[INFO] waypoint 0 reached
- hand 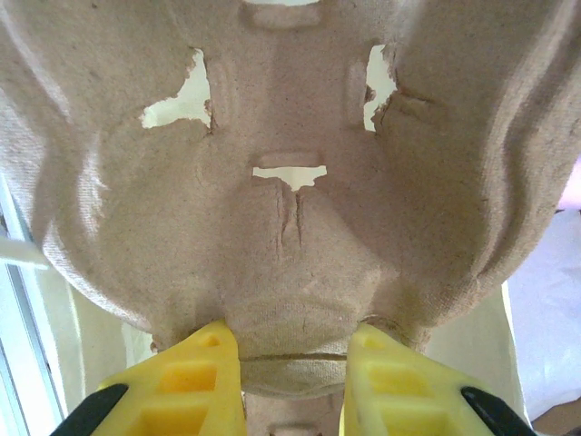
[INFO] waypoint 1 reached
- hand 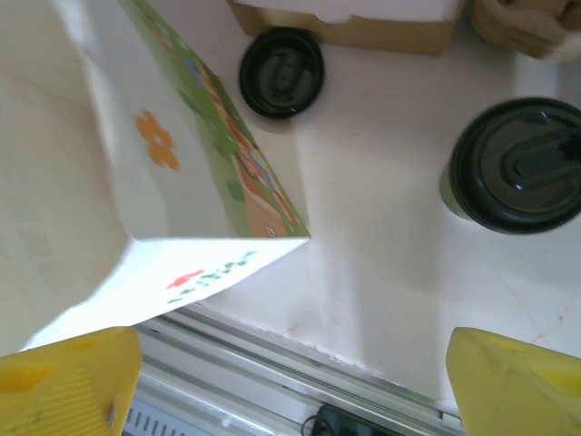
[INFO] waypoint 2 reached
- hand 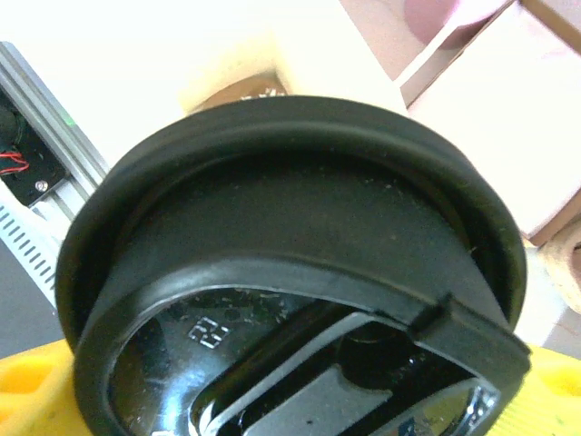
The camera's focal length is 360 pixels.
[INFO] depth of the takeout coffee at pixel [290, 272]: 49 mm
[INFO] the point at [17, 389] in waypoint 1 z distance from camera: 72 mm
